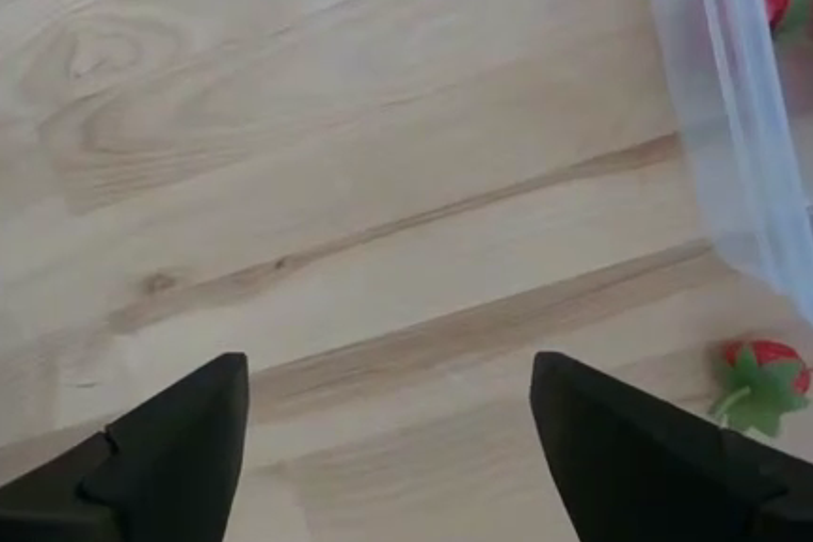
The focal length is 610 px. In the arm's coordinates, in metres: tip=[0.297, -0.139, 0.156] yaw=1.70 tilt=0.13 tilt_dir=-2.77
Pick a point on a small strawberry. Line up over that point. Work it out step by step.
Small strawberry: pixel (768, 377)
Going straight down, the gripper lands at: (376, 240)
Gap right in the picture ≈ 0.158 m
Gap up in the picture ≈ -0.051 m
Picture right, in the arm's axes = (cos(yaw), sin(yaw)) = (cos(1.70), sin(1.70)) = (-0.129, 0.992)
Picture up, in the arm's axes = (-sin(yaw), cos(yaw)) = (-0.992, -0.129)
Move = gap right × picture right + gap up × picture up = 0.158 × (-0.129, 0.992) + (-0.051) × (-0.992, -0.129) = (0.030, 0.163) m
New position = tip + move = (0.297, -0.139) + (0.030, 0.163) = (0.327, 0.024) m
Length of the move = √(0.030² + 0.163²) = 0.166 m
Lined up before the move (within 0.02 m)? 0.166 ≥ 0.02, so no
